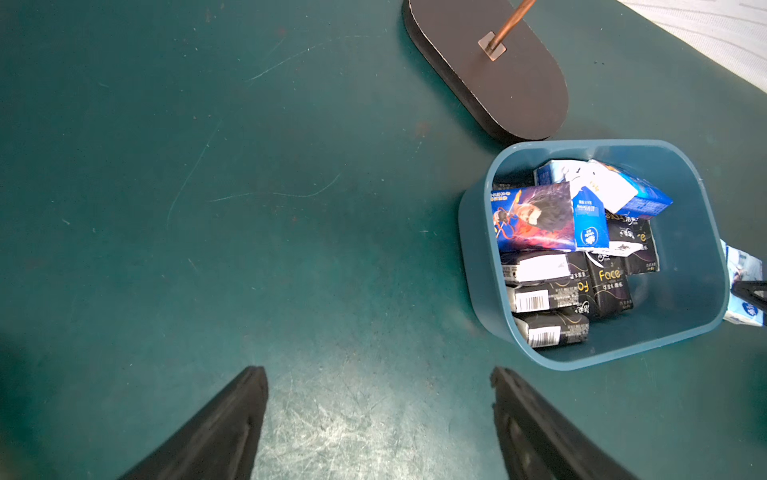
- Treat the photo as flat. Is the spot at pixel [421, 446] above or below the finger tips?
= below
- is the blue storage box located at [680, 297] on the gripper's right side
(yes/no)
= yes
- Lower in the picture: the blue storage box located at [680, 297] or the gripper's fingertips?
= the gripper's fingertips
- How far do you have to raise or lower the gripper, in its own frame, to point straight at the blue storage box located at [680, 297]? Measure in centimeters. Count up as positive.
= -7.6
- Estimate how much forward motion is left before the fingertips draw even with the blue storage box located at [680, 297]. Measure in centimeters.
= 13.7
